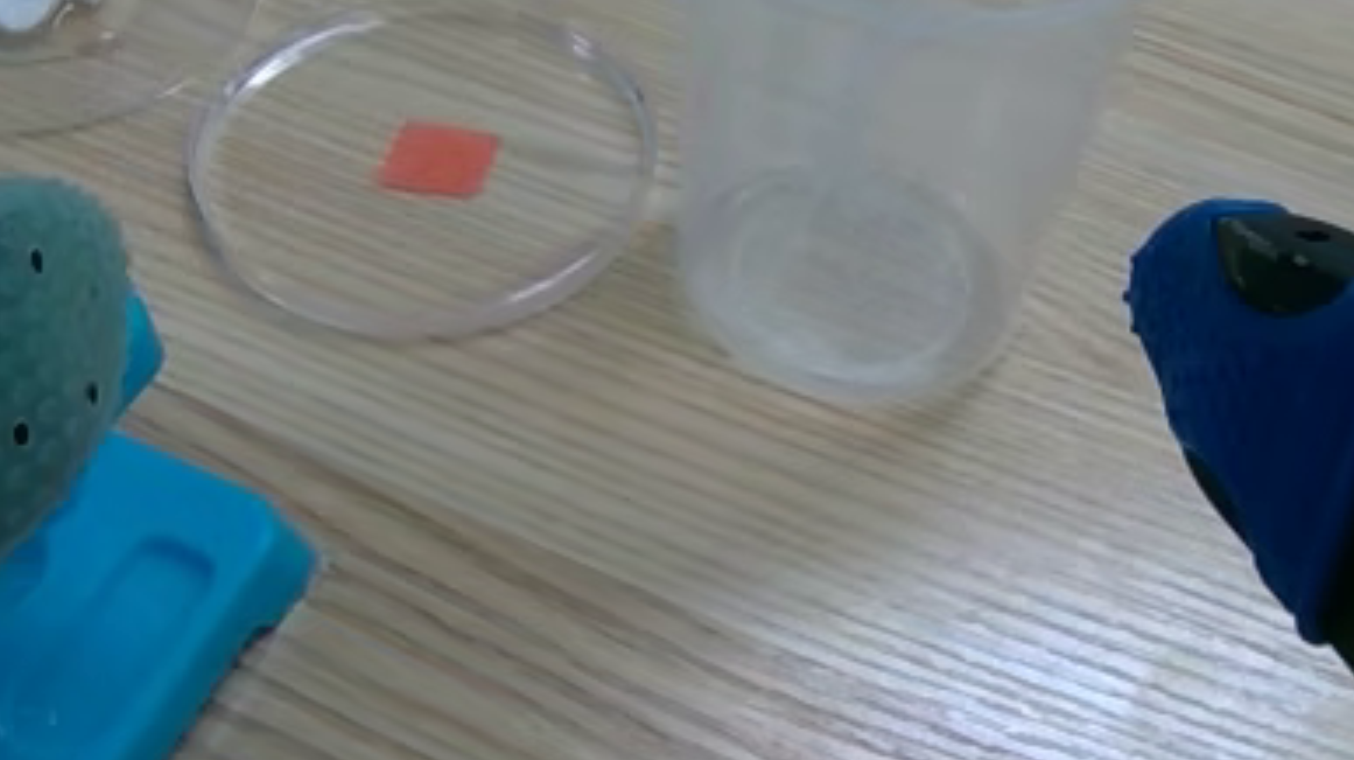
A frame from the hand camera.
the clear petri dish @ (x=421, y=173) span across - 92 mm
